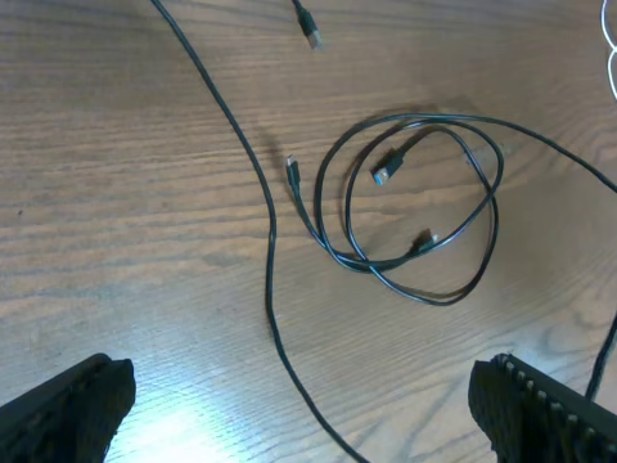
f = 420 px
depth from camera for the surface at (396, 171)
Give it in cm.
Maybe 42.5 cm.
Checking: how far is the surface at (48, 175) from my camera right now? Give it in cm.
The camera is 28.4 cm from the surface at (48, 175).
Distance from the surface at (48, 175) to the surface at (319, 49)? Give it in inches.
Looks like 10.1 in.
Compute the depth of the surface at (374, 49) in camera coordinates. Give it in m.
0.424 m from the camera.
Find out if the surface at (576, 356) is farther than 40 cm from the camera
yes
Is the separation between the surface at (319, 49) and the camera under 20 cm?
no
